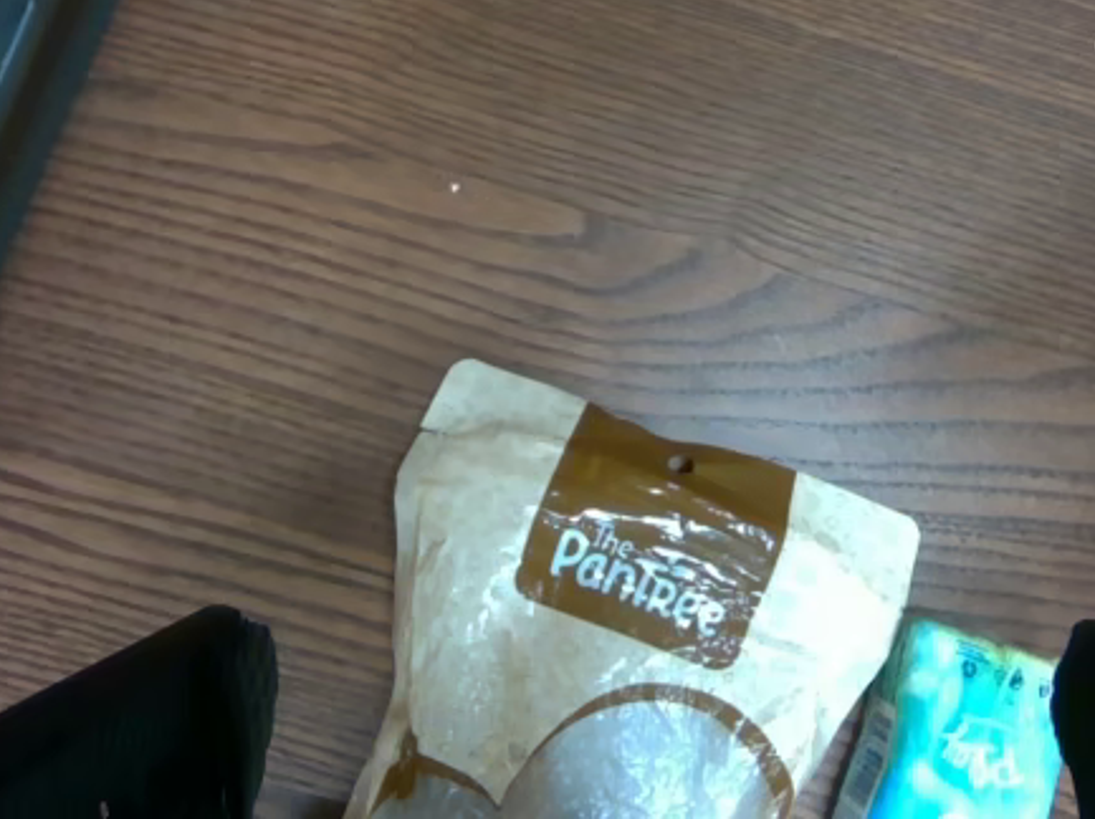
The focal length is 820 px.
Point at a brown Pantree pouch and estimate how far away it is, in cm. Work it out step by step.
Location: (651, 590)
Edge pixels: (399, 588), (884, 661)
Apparent size = √((884 − 399)² + (661 − 588)²) = 490 px
True size ≈ 14.1 cm
Distance from the camera = focal length × true size ÷ apparent size = 820 × 14.1 ÷ 490 = 23.6 cm
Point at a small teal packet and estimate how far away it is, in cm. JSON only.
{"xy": [954, 757], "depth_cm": 22.9}
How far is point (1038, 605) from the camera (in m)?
0.267
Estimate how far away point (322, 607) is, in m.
0.245
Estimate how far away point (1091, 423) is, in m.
0.278
